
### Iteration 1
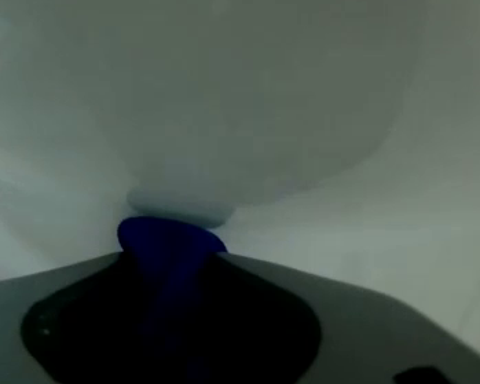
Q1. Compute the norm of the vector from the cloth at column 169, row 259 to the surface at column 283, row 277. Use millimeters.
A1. 54 millimetres.


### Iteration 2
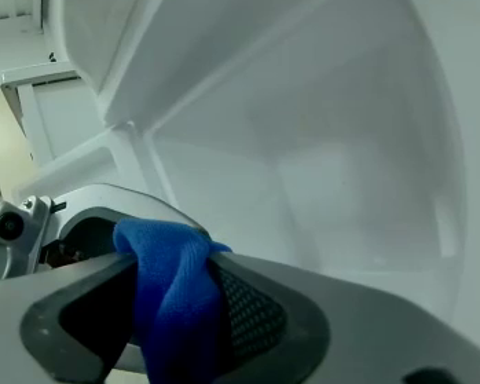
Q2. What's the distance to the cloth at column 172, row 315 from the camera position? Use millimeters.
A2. 83 millimetres.

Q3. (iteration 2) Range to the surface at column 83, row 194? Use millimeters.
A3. 108 millimetres.

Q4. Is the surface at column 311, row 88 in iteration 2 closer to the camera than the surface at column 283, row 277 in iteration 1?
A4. No.

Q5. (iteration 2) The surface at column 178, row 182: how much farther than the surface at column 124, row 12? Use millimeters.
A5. 153 millimetres.

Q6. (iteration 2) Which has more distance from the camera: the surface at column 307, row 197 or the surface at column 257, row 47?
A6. The surface at column 307, row 197.

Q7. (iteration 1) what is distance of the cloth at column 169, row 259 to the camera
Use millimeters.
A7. 101 millimetres.

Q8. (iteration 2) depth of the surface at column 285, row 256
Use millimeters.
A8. 341 millimetres.

